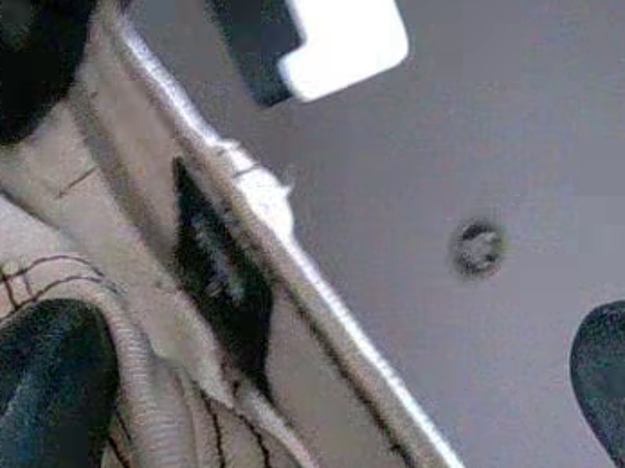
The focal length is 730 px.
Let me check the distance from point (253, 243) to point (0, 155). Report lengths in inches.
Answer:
3.8 in
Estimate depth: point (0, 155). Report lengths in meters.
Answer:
0.168 m
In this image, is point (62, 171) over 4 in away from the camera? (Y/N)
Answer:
Y
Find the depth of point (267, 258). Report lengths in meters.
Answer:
0.098 m
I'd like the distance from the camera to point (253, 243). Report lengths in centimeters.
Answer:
9.9 cm
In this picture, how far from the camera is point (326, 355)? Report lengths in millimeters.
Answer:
92 mm
